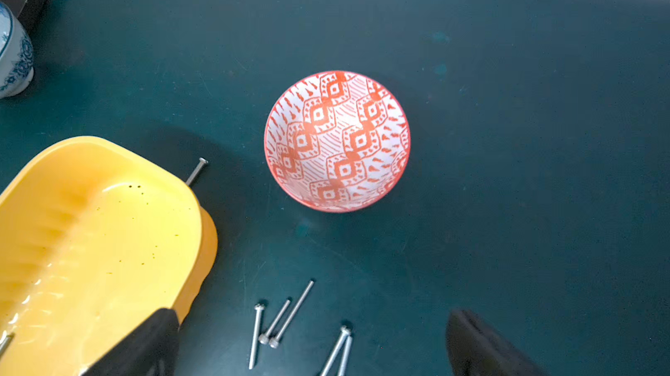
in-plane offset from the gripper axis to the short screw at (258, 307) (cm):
left 4.1, down 11.6
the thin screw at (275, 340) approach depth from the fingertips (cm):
8.3
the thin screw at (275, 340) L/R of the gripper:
left
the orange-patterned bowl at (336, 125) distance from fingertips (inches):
8.0
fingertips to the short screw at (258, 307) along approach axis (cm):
10.0
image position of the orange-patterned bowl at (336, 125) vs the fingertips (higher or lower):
higher
